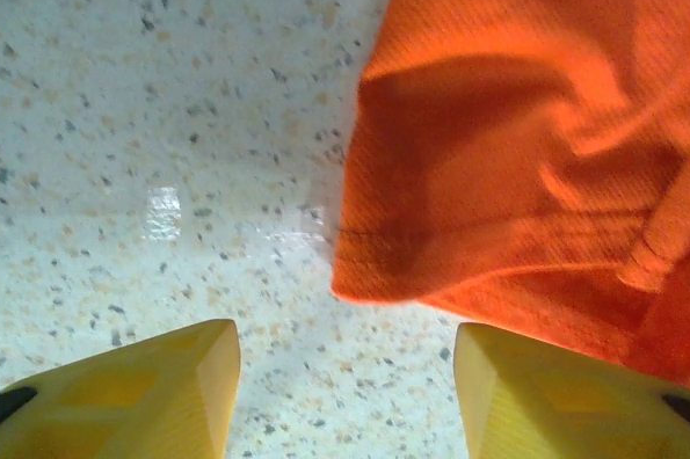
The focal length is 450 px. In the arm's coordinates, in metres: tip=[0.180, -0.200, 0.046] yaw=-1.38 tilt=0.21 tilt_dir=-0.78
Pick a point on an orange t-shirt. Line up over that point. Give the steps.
Orange t-shirt: pixel (525, 77)
Spot straight below the gripper: (330, 286)
Offset right in the picture ~ 0.050 m
Offset up in the picture ~ 0.049 m
Picture right, in the arm's axes = (cos(yaw), sin(yaw)) = (cos(-1.38), sin(-1.38)) = (0.190, -0.982)
Picture up, in the arm's axes = (-sin(yaw), cos(yaw)) = (0.982, 0.190)
Move = offset right * picture right + offset up * picture up = 0.050 * (0.190, -0.982) + 0.049 * (0.982, 0.190) = (0.058, -0.040) m
Target = tip + move = (0.180, -0.200) + (0.058, -0.040) = (0.238, -0.240) m
Length of the move = sqrt(0.058**2 + (-0.040)**2) = 0.070 m
Lined up already (within 0.02 m)? 0.070 >= 0.02, so no
